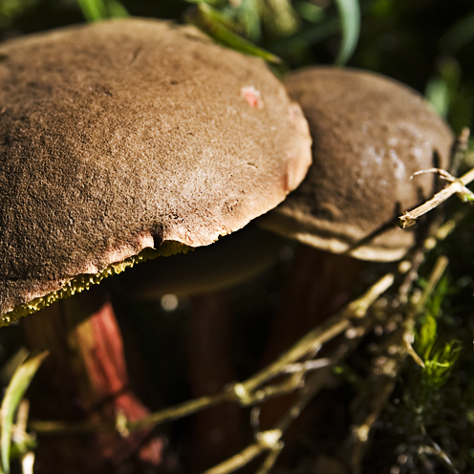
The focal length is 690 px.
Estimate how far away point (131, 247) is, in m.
0.070
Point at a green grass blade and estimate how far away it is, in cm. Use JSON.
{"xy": [13, 402], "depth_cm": 8.9}
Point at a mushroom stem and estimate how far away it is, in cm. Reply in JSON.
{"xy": [96, 394], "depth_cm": 9.7}
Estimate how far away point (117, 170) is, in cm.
7.1
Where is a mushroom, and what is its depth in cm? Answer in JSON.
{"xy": [39, 175], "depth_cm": 7.2}
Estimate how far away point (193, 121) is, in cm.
7.5
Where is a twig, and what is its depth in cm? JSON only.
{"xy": [251, 382], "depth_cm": 9.0}
